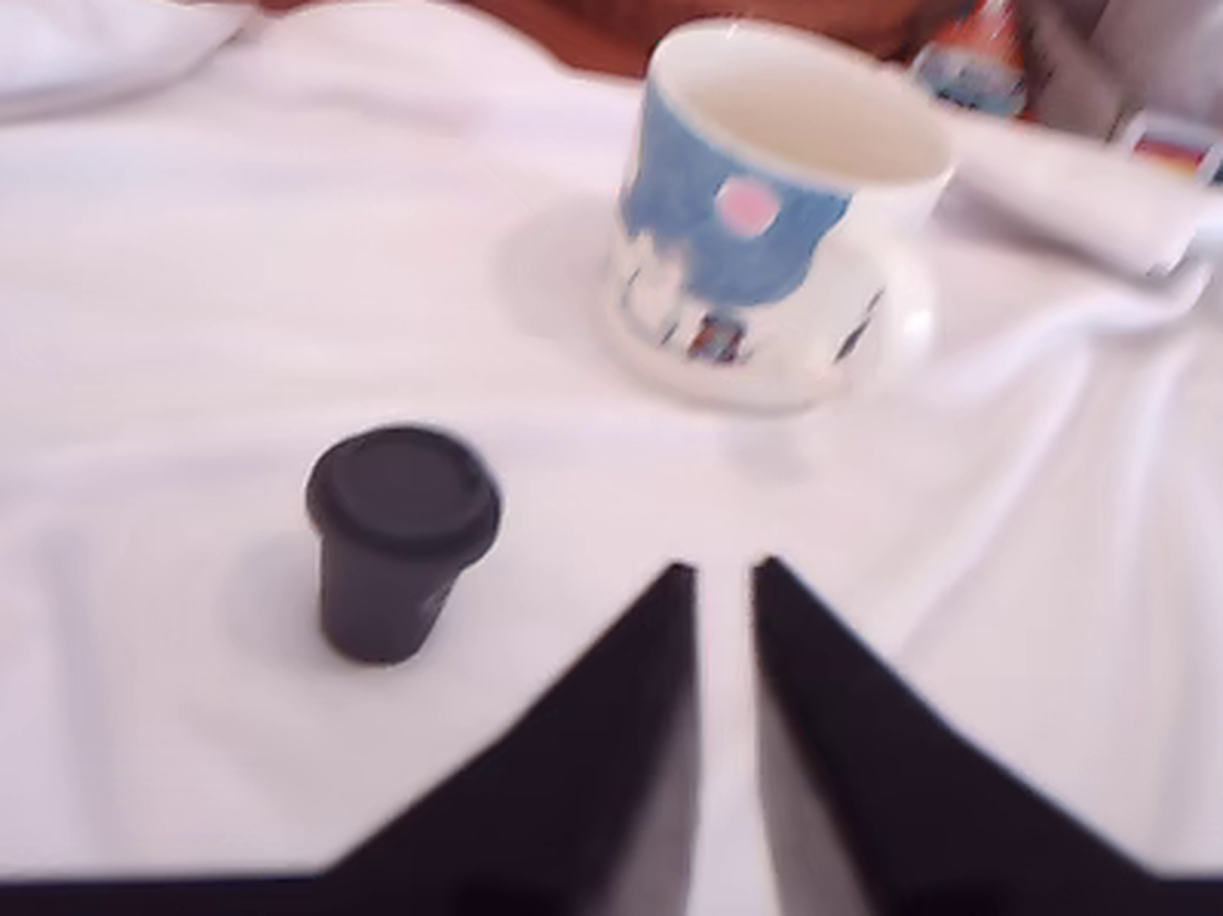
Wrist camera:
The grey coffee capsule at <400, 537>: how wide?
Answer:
It's about 3.3 centimeters across.
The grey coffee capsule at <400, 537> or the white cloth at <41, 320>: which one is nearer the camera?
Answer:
I'd say the grey coffee capsule.
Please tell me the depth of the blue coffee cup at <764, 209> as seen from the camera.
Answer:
Somewhere near 32.9 centimeters.
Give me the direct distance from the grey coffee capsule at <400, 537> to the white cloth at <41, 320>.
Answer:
Roughly 12.8 centimeters in a straight line.
